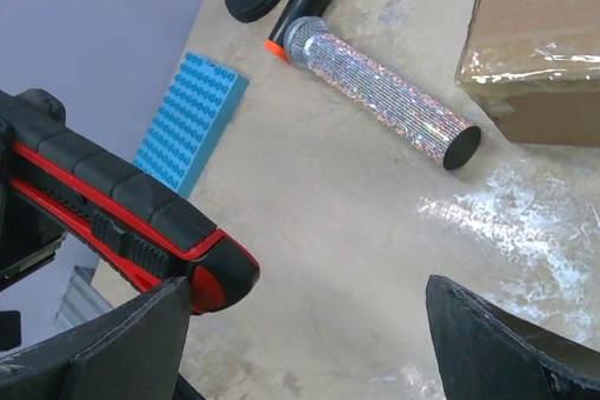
Q1. Which way should the gripper move sideways to bump into the glittery cylinder at pixel (415, 115), left or right, from the camera's view?
A1. Right

Q2. If the robot grabbed at the view's centre and missed the glittery cylinder at pixel (415, 115), which way should the next attempt move, left or right?
A2. Right

